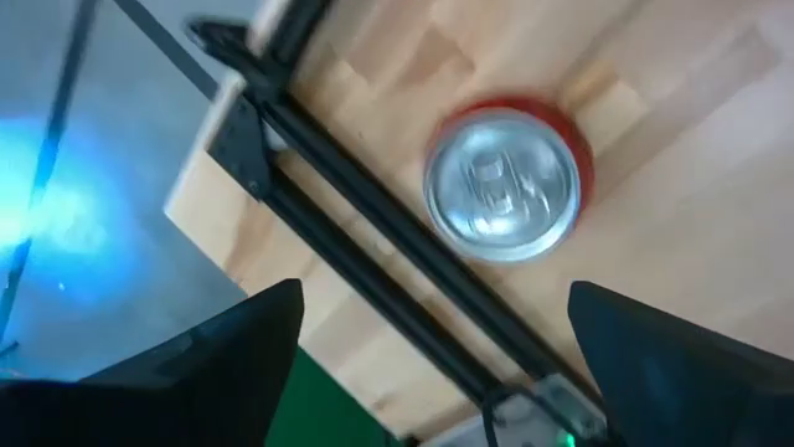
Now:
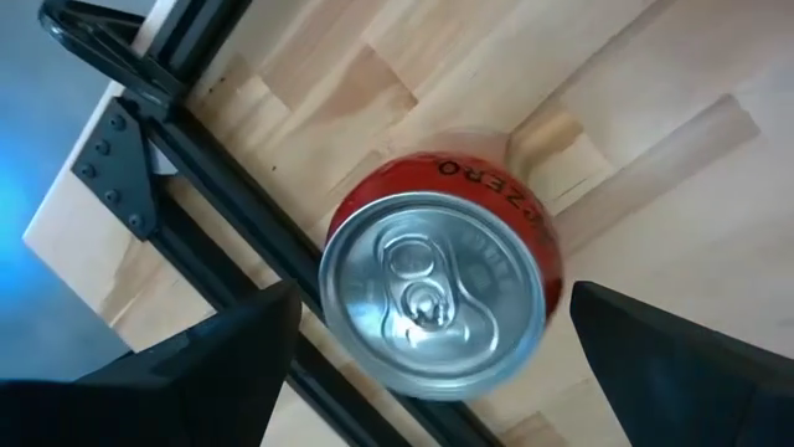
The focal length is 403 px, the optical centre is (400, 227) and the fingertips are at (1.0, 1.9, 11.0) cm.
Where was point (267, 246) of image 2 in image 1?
[358, 196]
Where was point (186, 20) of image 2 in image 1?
[289, 20]
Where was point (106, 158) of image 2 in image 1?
[231, 138]
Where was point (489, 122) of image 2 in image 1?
[536, 78]
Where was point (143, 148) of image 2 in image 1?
[259, 127]
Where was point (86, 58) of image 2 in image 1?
[220, 60]
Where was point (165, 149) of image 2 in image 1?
[275, 126]
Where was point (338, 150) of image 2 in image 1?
[411, 112]
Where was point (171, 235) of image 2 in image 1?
[281, 195]
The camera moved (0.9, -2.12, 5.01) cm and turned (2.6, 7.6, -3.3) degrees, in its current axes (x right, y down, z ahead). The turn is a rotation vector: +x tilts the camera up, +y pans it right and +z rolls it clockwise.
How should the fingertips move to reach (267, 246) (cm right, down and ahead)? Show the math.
Same point in image 1: (358, 196)
Lens distortion: small
Corrected for the turn = (358, 196) rotated by (-2.6, -7.6, 3.3) degrees = (304, 210)
Shift in x = 304 - 267 = 37 px
Pixels from centre = 304 - 400 = -96 px
Depth = (focal length · move right - pixels from centre · move ahead) / shift = (403 · 0.9 - (-96) · 5.01) / 37 = (362.7 - (-480.96)) / 37 = 843.66 / 37 = 22.8 cm
Right of the camera = (x - centre x) · depth / focal length = (267 - 400) · 22.8 / 403 = -7.5 cm
Down from the camera = (y - centre y) · depth / focal length = (246 - 227) · 22.8 / 403 = 1.1 cm
Offset = (right, down, depth) - fingertips = (-7.5, 1.1, 22.8) - (1.0, 1.9, 11.0) = (-8.5, -0.8, 11.8) cm
Between the fingers? no
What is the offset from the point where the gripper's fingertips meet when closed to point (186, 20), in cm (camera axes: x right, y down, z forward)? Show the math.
Same point in image 1: (289, 20)
Lens distortion: small
Corrected for the turn = (289, 20) rotated by (-2.6, -7.6, 3.3) degrees = (244, 26)
Shift in x = 244 - 186 = 58 px
Pixels from centre = 244 - 400 = -156 px
Depth = (focal length · move right - pixels from centre · move ahead) / shift = (403 · 0.9 - (-156) · 5.01) / 58 = (362.7 - (-781.56)) / 58 = 1144.26 / 58 = 19.7 cm
Right of the camera ≈ -10.6 cm
Down from the camera ≈ -10.2 cm
Offset = (right, down, depth) - fingertips = (-10.6, -10.2, 19.7) - (1.0, 1.9, 11.0) = (-11.6, -12.1, 8.7) cm
Between the fingers? no
